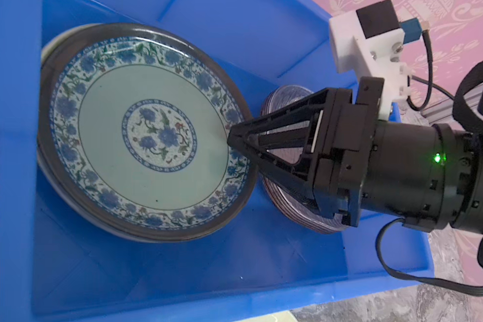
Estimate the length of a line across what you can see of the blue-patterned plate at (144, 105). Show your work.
Actual size ≈ 14.6 cm
Opposite edges: (147, 26), (147, 240)
Apparent size = 240 − 26 = 214 px
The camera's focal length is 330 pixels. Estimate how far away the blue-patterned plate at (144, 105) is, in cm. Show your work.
Depth = focal length × actual size / apparent size = 330 × 14.6 / 214 = 22.5 cm
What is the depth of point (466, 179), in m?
0.18
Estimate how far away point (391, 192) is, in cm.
19.5
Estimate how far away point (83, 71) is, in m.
0.21
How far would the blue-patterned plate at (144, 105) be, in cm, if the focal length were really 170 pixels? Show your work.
Depth = focal length × actual size / apparent size = 170 × 14.6 / 214 = 11.6 cm
